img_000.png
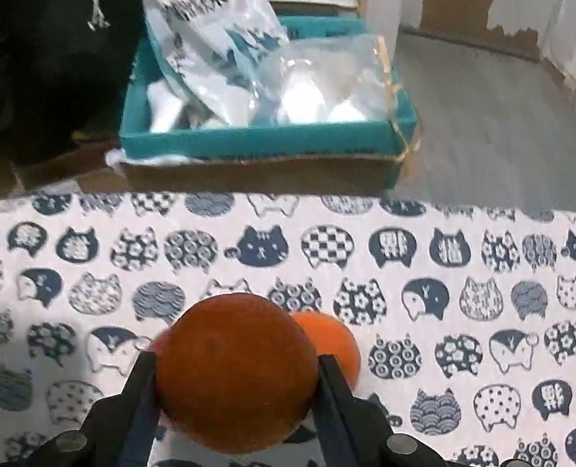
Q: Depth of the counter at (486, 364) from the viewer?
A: ~11.1 inches
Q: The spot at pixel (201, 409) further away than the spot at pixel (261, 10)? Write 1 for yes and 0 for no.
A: 0
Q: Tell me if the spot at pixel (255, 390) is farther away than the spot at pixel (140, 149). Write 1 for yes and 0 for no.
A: 0
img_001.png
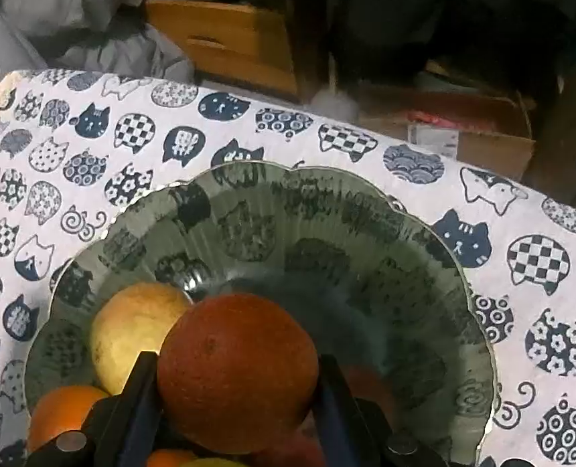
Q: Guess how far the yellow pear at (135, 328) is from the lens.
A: ~7.2 inches
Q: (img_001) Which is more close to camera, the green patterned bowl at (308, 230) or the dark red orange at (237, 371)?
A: the dark red orange
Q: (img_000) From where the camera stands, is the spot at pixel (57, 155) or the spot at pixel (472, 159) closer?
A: the spot at pixel (57, 155)
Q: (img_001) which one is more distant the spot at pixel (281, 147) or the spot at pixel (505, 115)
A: the spot at pixel (505, 115)
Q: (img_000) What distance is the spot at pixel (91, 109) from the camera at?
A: ~31.3 inches
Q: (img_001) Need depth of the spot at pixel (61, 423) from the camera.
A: ~6.1 inches
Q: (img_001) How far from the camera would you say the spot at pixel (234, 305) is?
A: ~4.2 inches
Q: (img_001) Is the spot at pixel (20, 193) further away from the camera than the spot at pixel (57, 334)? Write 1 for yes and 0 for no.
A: 1
